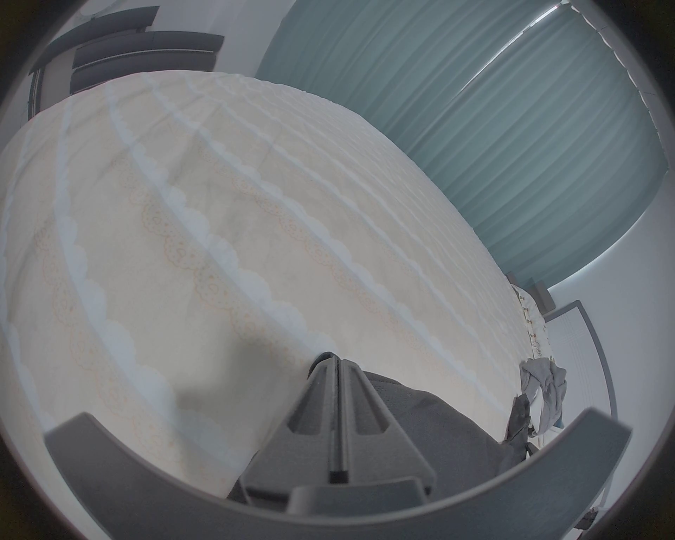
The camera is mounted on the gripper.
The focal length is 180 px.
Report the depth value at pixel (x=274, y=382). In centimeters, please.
I'd say 8.6cm.
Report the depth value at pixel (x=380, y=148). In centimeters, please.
I'd say 53.8cm.
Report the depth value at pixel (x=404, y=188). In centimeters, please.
I'd say 40.0cm.
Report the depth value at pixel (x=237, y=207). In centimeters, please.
I'd say 12.5cm.
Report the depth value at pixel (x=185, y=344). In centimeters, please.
I'd say 7.1cm.
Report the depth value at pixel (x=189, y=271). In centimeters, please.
I'd say 8.7cm.
